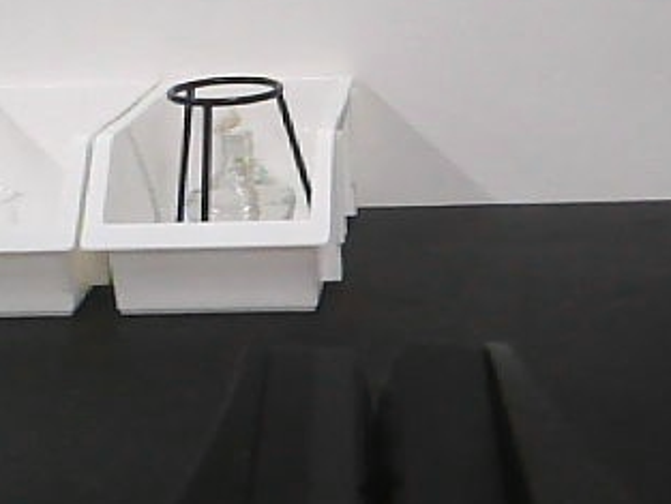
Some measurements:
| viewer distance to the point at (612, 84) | 84.2 centimeters. |
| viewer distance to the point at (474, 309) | 68.1 centimeters. |
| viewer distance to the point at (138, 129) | 75.0 centimeters. |
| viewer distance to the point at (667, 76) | 83.5 centimeters. |
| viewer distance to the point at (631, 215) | 83.5 centimeters. |
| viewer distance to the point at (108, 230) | 66.5 centimeters. |
